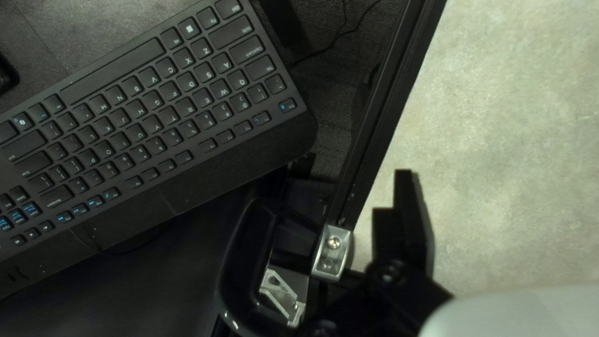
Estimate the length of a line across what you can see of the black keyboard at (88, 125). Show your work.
True size ≈ 12.6 cm
Opposite edges: (64, 79), (128, 198)
Size in pixels = √((128 - 64)² + (198 - 79)²) = 135 px
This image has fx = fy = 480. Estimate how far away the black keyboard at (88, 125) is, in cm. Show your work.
Depth = focal length × true size / size in pixels = 480 × 12.6 / 135 = 44.8 cm
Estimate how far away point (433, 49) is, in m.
0.269
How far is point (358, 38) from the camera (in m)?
1.141
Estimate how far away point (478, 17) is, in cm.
26.2
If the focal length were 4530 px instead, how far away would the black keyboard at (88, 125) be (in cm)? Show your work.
Depth = focal length × true size / size in pixels = 4530 × 12.6 / 135 = 422.8 cm
